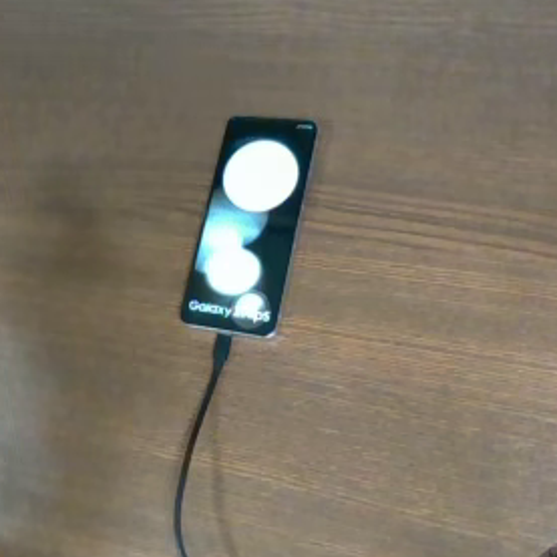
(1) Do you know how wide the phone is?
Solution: 7.0 cm
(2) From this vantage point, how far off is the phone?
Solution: 46.7 cm
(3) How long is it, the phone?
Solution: 16.6 cm
